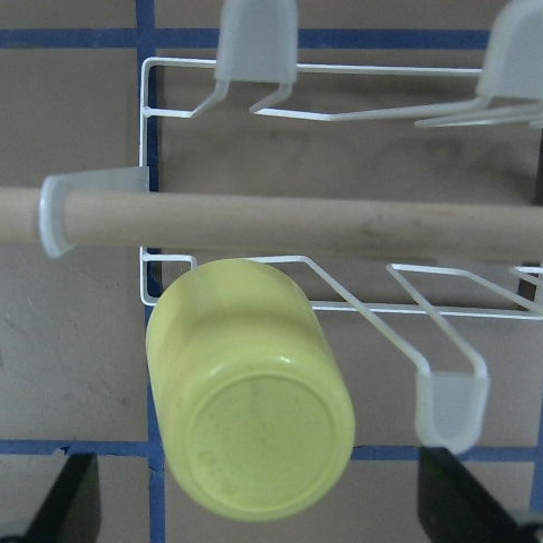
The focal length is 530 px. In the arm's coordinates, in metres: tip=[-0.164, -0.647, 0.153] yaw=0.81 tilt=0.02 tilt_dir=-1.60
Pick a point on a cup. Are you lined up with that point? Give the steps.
Cup: pixel (248, 391)
Where the gripper would land: (254, 460)
Error right in the picture ≈ -0.002 m
Error up in the picture ≈ 0.027 m
Picture right, in the arm's axes = (cos(yaw), sin(yaw)) = (cos(0.81), sin(0.81)) = (0.689, 0.724)
Picture up, in the arm's axes = (-sin(yaw), cos(yaw)) = (-0.724, 0.689)
Move = error right × picture right + error up × picture up = -0.002 × (0.689, 0.724) + 0.027 × (-0.724, 0.689) = (-0.021, 0.017) m
Target = tip + move = (-0.164, -0.647) + (-0.021, 0.017) = (-0.185, -0.630) m
Length of the move = √((-0.021)² + 0.017²) = 0.027 m
Lined up (within 0.02 m)? 0.027 ≥ 0.02, so no
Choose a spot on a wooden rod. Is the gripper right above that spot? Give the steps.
Wooden rod: pixel (304, 224)
Where the gripper would land: (254, 460)
Error right in the picture ≈ 0.012 m
Error up in the picture ≈ 0.073 m
Picture right, in the arm's axes = (cos(yaw), sin(yaw)) = (cos(0.81), sin(0.81)) = (0.689, 0.724)
Picture up, in the arm's axes = (-sin(yaw), cos(yaw)) = (-0.724, 0.689)
Move = error right × picture right + error up × picture up = 0.012 × (0.689, 0.724) + 0.073 × (-0.724, 0.689) = (-0.045, 0.059) m
Target = tip + move = (-0.164, -0.647) + (-0.045, 0.059) = (-0.209, -0.588) m
Length of the move = √((-0.045)² + 0.059²) = 0.074 m
Lined up (within 0.02 m)? 0.074 ≥ 0.02, so no
